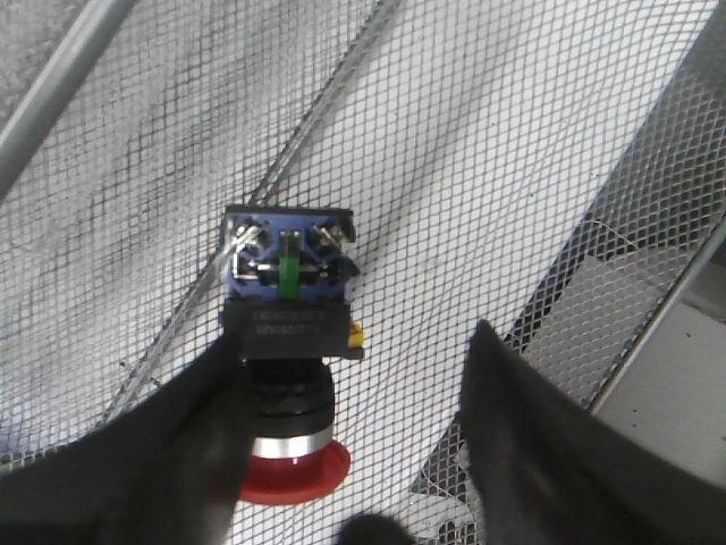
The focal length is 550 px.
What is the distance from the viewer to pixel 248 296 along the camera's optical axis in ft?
0.46

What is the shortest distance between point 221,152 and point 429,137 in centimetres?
9.6

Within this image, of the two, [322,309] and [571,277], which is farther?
[571,277]

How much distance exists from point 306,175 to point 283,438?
141 mm

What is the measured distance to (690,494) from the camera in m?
0.07

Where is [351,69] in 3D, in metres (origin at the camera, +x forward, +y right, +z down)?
(0.256, -0.006, -0.081)

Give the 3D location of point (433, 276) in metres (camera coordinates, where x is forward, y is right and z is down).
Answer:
(0.265, 0.033, 0.014)

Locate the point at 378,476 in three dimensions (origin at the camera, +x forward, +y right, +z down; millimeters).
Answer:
(271, 7, 111)

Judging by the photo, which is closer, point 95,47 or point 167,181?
point 95,47

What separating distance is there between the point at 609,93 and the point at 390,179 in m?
0.11

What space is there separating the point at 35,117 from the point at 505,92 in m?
0.21

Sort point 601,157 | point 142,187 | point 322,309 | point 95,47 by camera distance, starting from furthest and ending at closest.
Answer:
point 601,157, point 142,187, point 322,309, point 95,47

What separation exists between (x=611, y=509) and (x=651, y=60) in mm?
260

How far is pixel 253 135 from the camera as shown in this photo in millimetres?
254

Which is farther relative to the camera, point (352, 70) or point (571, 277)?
point (571, 277)

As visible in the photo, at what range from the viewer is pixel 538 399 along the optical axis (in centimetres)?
8.7

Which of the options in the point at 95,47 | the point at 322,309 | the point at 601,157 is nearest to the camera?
the point at 95,47

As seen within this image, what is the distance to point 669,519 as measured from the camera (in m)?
0.06

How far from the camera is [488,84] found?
26.2cm

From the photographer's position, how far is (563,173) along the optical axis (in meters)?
0.27

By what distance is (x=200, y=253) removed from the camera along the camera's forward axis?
10.03 inches

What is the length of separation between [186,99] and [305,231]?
0.448 ft

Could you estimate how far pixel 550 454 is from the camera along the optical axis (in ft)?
0.25
